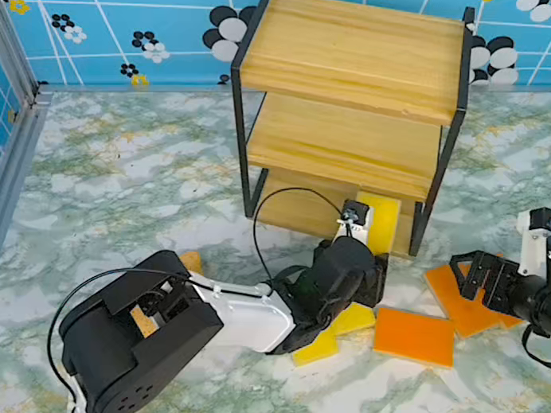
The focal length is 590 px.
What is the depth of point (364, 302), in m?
0.835
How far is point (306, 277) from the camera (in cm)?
73.1
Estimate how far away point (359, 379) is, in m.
0.861
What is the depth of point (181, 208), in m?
1.049
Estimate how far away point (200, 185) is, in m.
1.082
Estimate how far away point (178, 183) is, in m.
1.082
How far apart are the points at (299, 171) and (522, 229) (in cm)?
31.8
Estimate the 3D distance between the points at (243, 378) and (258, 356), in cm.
4.0
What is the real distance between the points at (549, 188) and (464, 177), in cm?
15.0
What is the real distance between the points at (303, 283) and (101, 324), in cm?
29.4
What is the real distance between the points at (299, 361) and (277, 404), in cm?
6.8
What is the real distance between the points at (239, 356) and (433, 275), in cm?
33.7
